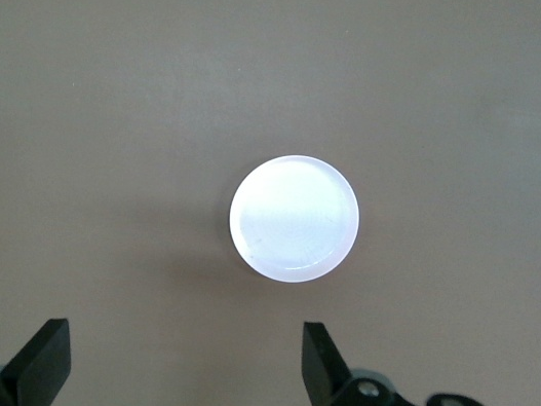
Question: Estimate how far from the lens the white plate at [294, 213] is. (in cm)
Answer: 58.4 cm

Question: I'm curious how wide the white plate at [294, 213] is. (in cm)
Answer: 18.4 cm

